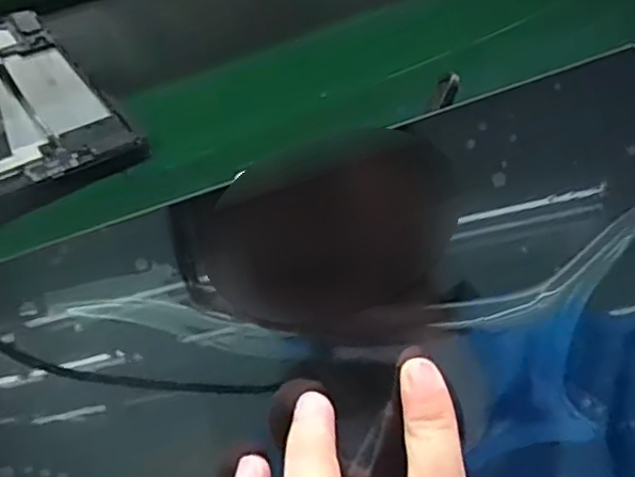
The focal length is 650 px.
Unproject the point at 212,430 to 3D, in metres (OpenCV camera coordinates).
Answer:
(-0.034, 0.063, 0.208)

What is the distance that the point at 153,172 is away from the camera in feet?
1.834

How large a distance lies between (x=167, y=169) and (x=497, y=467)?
0.399 meters

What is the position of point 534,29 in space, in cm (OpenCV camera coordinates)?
(27.3, -26.3, 82.9)

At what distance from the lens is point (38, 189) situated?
1.693 ft

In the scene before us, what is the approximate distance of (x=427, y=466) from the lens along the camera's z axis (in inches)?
7.66

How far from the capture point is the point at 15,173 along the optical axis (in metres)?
0.522

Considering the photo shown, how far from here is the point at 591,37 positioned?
2.593 ft

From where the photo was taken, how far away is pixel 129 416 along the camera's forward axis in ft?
0.649

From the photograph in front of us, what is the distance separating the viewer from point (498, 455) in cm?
25.3

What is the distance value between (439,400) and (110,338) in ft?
0.333

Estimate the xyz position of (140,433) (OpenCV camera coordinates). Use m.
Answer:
(-0.055, 0.061, 0.199)

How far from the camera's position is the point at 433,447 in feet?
0.643

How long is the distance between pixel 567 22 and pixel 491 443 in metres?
0.697

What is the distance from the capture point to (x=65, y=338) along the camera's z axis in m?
0.185
